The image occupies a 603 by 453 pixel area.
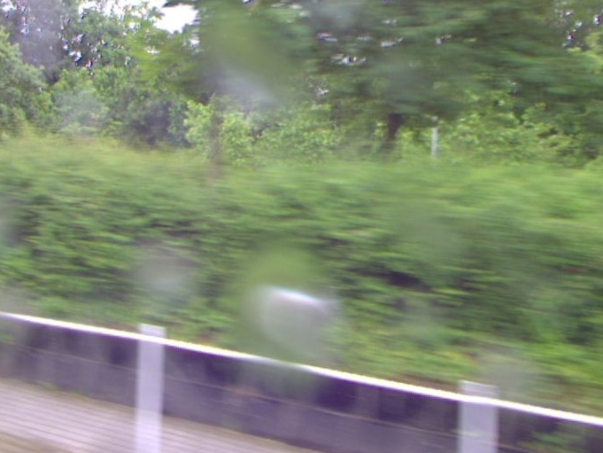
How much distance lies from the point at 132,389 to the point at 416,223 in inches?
113

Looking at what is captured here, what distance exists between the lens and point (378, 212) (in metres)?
8.05

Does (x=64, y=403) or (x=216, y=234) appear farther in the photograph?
(x=216, y=234)

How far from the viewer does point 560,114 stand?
13003mm

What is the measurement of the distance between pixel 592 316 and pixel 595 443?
3.63 feet

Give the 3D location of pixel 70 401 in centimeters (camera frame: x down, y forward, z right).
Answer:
(149, 752, -206)

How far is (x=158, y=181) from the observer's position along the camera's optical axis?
900cm

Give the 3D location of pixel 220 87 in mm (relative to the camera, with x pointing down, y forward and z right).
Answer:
(-1563, 10308, -973)

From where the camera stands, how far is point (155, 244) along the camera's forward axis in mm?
8359

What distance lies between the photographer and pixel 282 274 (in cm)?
813

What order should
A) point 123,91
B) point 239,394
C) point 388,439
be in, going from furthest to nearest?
point 123,91, point 239,394, point 388,439

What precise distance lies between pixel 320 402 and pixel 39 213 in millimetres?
3733

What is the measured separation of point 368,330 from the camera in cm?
752

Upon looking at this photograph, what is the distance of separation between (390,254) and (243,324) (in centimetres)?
142

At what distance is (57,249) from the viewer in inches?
337

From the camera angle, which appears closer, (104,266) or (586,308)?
(586,308)

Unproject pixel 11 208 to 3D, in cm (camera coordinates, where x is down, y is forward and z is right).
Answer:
(-20, 940, -320)

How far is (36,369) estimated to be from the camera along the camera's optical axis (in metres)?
8.14

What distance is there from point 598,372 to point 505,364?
26.4 inches

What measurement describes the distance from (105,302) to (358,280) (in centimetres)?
248

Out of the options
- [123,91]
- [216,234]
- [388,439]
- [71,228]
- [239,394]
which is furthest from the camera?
[123,91]

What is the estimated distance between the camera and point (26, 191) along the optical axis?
30.0ft
